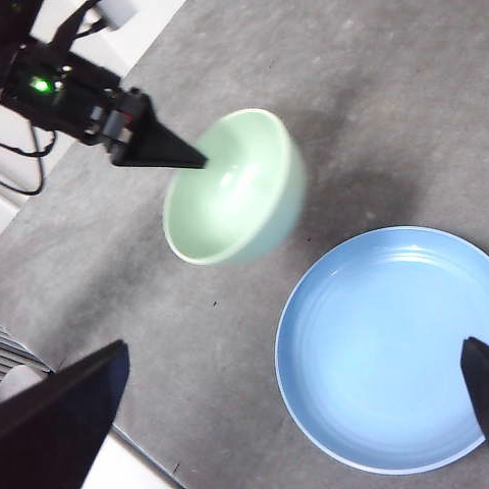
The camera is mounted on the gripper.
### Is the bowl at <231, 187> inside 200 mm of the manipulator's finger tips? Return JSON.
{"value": false}

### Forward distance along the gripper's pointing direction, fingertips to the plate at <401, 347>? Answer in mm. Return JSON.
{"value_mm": 212}

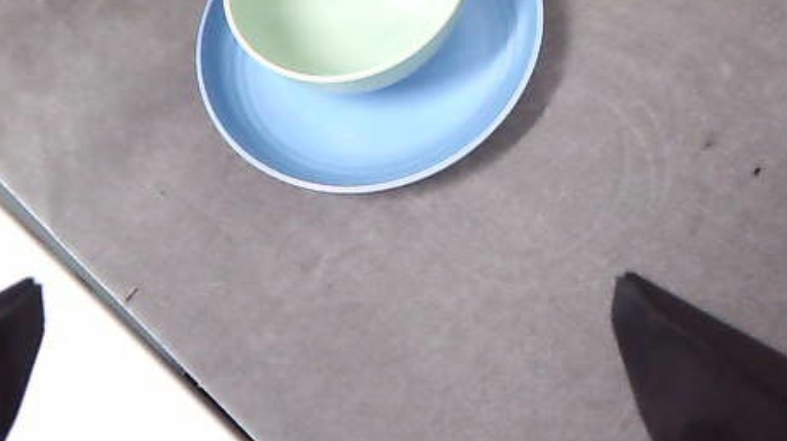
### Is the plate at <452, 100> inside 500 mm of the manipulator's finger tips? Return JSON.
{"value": true}

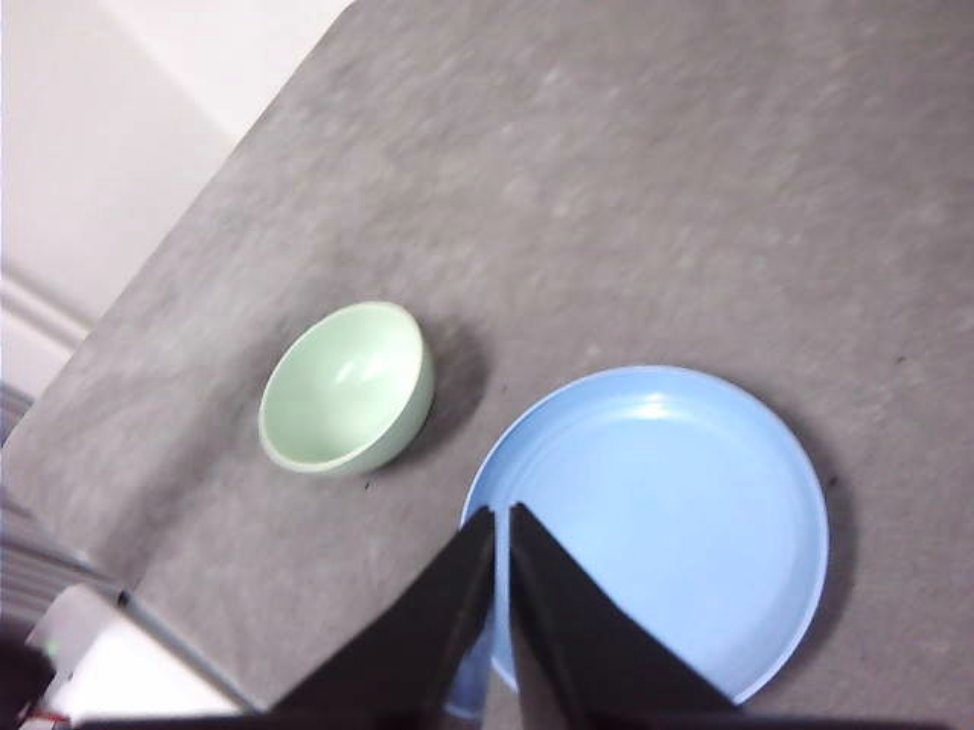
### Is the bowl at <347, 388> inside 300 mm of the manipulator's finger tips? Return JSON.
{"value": false}

